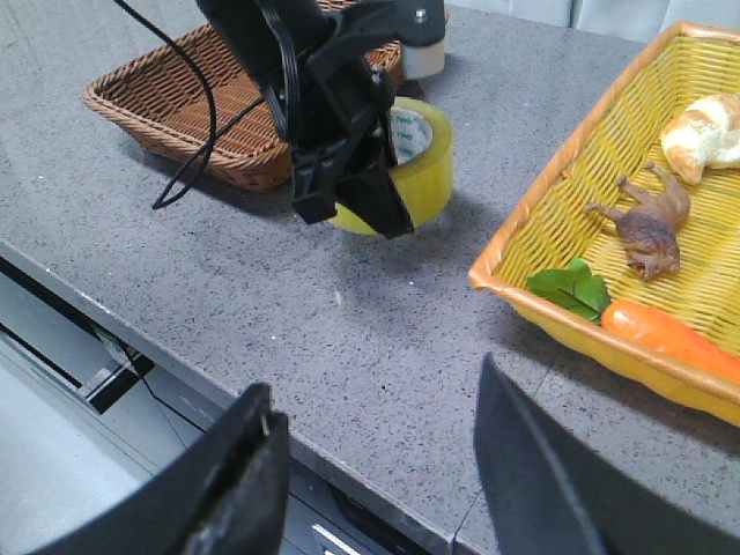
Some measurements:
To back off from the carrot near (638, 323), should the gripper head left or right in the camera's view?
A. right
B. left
B
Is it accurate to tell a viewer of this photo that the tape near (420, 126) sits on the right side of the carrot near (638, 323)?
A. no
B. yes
A
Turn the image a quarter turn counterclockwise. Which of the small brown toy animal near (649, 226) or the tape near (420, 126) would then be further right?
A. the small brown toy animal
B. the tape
A
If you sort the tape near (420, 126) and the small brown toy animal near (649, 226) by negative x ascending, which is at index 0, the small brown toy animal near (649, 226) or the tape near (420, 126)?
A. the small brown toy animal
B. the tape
A
